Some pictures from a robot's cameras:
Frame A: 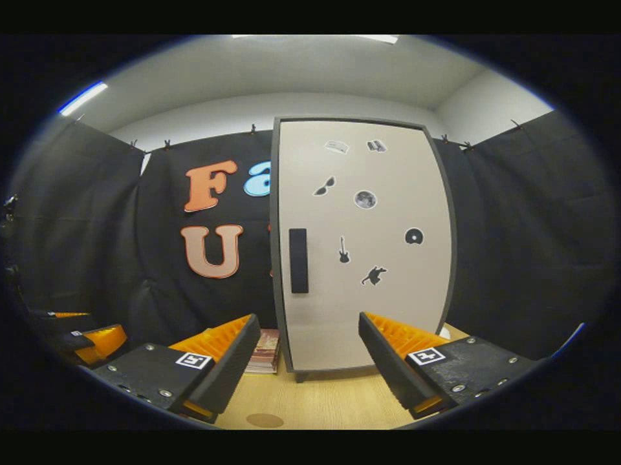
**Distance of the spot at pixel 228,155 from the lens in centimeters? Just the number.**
88.9

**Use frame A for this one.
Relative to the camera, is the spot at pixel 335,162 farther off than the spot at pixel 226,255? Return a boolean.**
False

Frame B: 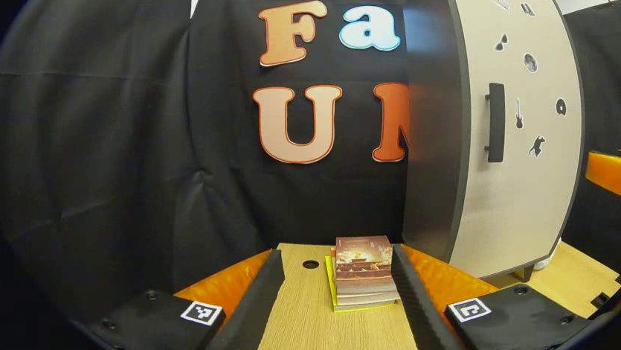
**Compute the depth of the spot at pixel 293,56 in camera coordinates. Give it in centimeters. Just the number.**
83.4

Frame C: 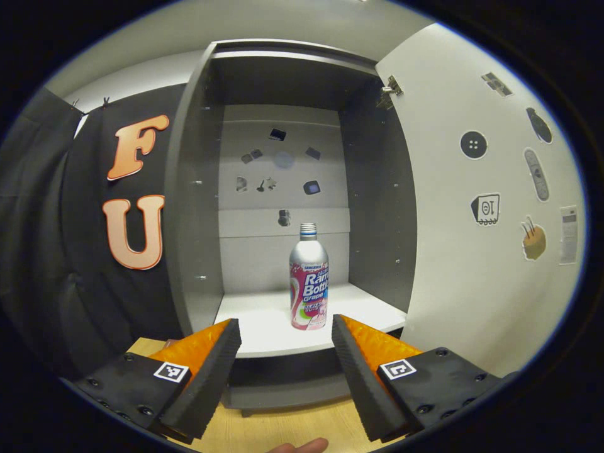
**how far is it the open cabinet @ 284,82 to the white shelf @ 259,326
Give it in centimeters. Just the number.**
65.0

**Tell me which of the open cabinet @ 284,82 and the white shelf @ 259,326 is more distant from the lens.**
open cabinet

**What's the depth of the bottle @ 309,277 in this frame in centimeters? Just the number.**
31.3

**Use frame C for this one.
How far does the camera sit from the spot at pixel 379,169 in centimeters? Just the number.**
44.4

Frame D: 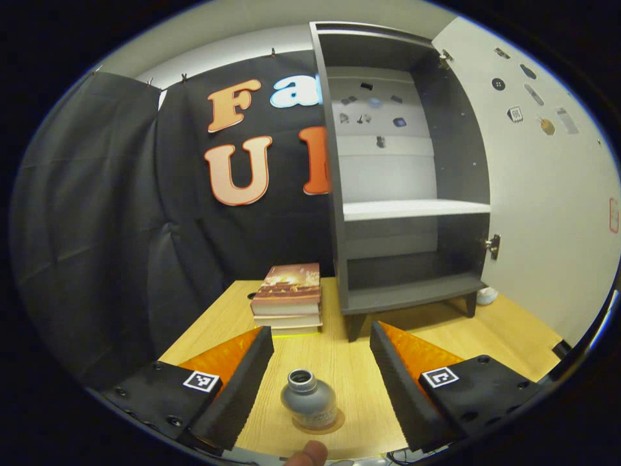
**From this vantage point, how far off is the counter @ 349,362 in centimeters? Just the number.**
38.6

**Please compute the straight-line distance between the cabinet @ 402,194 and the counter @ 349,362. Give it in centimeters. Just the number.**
61.1

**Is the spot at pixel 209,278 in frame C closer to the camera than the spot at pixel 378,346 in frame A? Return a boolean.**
False

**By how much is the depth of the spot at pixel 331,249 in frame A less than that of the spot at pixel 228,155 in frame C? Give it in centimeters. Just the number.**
15.9

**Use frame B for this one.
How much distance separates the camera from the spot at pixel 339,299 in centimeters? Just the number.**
56.9

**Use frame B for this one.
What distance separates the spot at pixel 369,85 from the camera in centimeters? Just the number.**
82.8

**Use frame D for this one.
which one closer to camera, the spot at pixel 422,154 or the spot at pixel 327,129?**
spot at pixel 327,129

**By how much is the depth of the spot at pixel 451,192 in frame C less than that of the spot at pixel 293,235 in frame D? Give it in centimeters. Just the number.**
66.8

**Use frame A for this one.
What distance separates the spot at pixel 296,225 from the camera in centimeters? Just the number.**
37.0

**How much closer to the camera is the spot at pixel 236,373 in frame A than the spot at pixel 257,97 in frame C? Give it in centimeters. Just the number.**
41.3

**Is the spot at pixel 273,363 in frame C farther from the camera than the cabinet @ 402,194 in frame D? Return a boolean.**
False

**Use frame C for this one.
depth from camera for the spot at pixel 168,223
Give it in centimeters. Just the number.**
20.0

